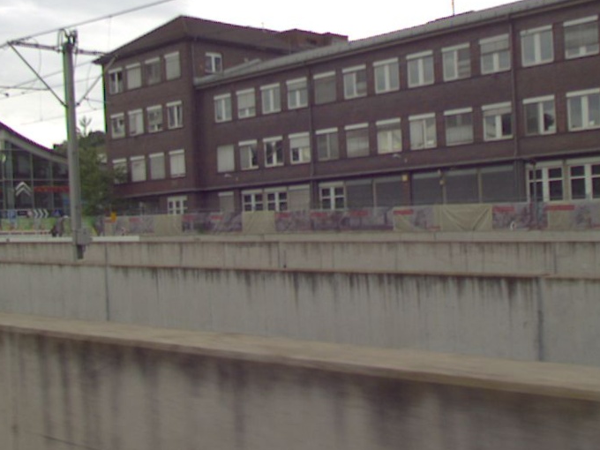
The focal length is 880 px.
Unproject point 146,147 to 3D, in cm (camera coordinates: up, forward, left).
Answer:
(624, 7312, 1288)

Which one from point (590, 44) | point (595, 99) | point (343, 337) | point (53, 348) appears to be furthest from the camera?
point (595, 99)

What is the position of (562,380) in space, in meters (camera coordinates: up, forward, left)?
(-2.05, 12.00, -3.56)

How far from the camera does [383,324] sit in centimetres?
1404

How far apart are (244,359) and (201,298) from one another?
1.55 m

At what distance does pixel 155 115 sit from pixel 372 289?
60.2m

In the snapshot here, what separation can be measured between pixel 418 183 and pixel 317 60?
1144cm

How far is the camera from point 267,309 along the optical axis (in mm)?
15790

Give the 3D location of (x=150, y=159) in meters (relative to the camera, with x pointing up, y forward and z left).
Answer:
(5.31, 72.70, 12.38)

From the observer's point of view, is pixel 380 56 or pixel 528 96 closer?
pixel 528 96

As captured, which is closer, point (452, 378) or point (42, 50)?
point (452, 378)

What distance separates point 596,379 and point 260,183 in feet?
178

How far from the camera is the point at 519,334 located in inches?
489

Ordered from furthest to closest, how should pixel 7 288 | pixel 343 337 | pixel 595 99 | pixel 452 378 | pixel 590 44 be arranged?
pixel 595 99 → pixel 590 44 → pixel 7 288 → pixel 343 337 → pixel 452 378

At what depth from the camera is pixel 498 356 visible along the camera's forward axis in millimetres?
12660

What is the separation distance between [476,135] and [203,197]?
25275mm

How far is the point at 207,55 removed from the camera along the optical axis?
232 ft

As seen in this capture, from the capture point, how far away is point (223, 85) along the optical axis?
66880 mm

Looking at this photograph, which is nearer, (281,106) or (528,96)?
(528,96)

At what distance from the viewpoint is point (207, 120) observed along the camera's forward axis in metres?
69.0

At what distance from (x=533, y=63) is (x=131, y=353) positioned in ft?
121

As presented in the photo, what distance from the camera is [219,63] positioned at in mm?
71696

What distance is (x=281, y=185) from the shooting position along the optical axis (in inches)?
2483
